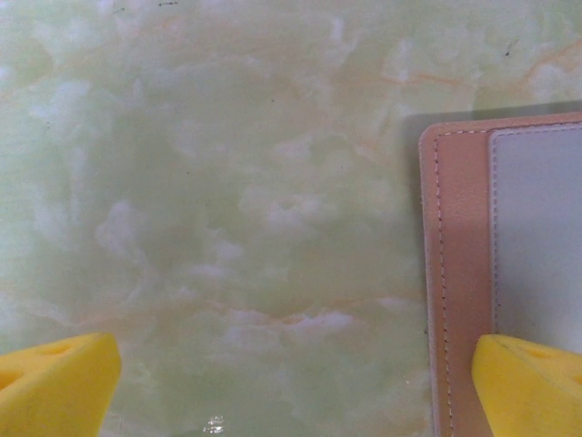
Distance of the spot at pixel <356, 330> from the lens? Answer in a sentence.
From the lens, the spot at pixel <356, 330> is about 9.9 centimetres away.
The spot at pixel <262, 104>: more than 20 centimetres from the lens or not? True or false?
false
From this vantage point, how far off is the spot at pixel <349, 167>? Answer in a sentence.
In this image, the depth of the spot at pixel <349, 167> is roughly 10.0 centimetres.
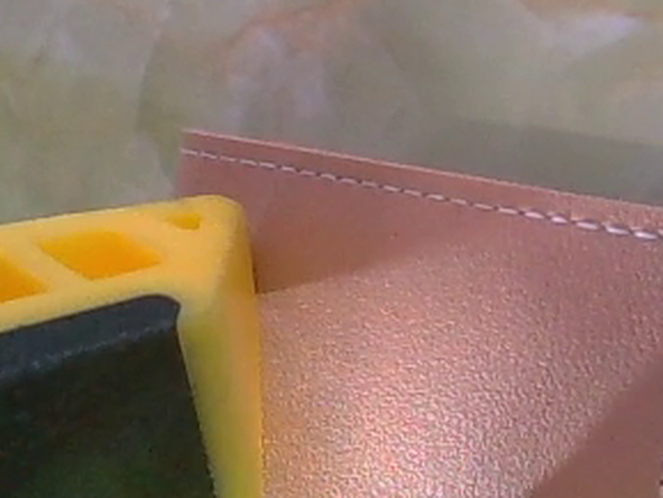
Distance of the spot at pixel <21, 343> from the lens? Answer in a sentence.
From the lens, the spot at pixel <21, 343> is about 6.6 centimetres away.
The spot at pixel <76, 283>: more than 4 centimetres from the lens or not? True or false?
true
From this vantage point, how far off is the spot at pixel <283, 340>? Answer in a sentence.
In this image, the depth of the spot at pixel <283, 340> is roughly 11.5 centimetres.
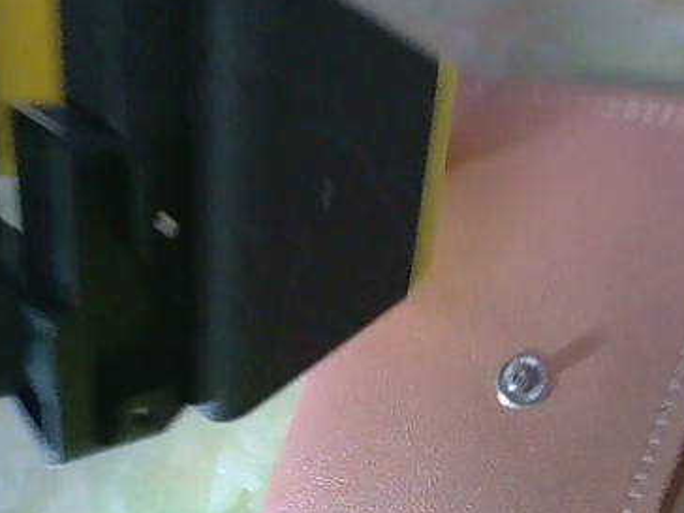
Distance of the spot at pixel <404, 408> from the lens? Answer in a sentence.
From the lens, the spot at pixel <404, 408> is about 13.7 centimetres away.
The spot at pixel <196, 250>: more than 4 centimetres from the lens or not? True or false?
true
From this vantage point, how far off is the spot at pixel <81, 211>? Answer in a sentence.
In this image, the depth of the spot at pixel <81, 211> is roughly 8.2 centimetres.
